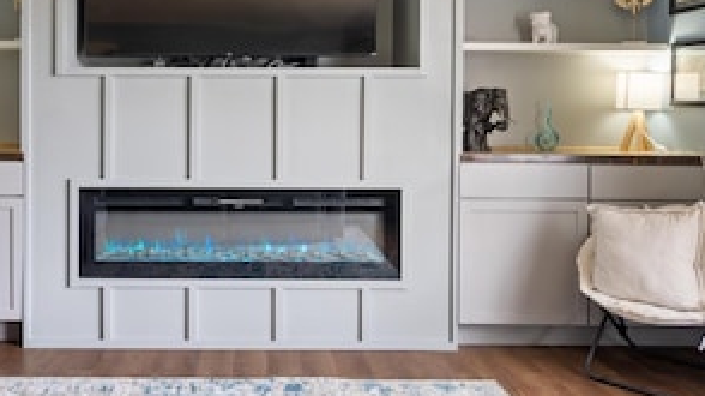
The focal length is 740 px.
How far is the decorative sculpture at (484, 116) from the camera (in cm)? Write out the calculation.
Opposite edges: (487, 87), (487, 151)
Actual size ~ 32.1 cm
Size in the image = 151 - 87 = 64 px
Depth = focal length * actual size / size in the image = 740 * 32.1 / 64 = 371.2 cm
